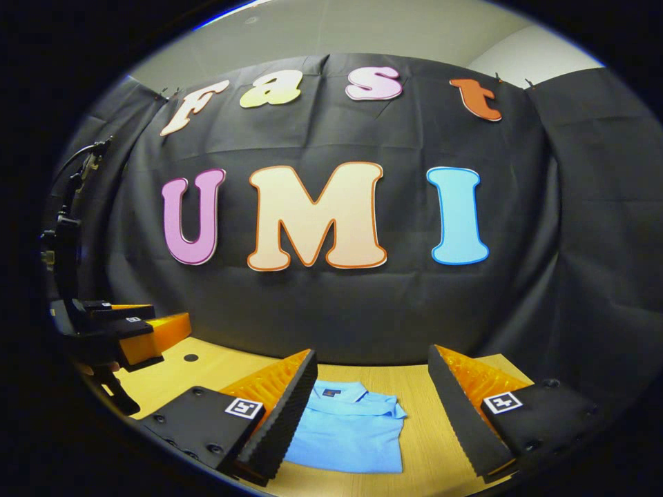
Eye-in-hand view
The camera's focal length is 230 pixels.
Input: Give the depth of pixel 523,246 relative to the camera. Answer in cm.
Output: 49.3 centimeters.
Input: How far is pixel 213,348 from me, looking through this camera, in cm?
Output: 61.3 centimeters.
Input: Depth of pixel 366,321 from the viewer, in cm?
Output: 54.8 centimeters.
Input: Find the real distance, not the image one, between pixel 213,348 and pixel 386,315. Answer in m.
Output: 0.605 meters.
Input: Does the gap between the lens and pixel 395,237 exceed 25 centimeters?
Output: Yes.
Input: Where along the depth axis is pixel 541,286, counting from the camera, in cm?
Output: 48.6 centimeters.
